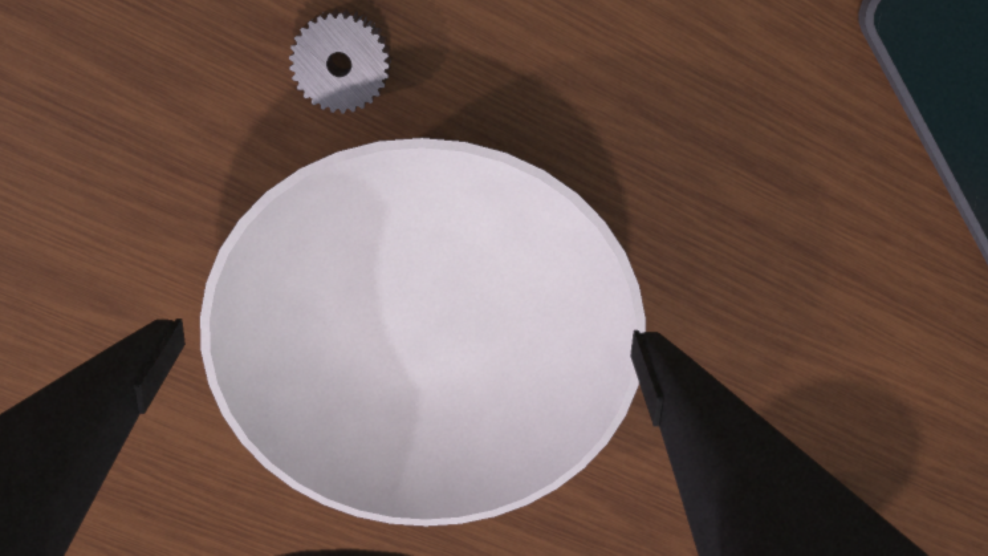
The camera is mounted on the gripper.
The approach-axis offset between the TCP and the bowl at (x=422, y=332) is 0.121 m.
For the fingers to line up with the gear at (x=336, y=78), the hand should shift 0.030 m left.
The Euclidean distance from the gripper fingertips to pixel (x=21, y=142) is 0.188 m.
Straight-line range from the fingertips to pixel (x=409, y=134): 0.126 m.
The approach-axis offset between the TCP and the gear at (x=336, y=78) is 0.113 m.
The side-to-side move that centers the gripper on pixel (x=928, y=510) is 0.211 m right.
